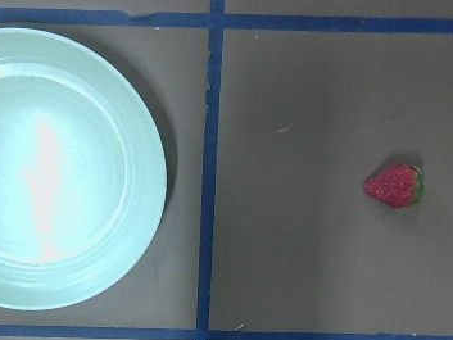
width of the strawberry in scene:
4 centimetres
sensor-to-strawberry distance:
41 centimetres
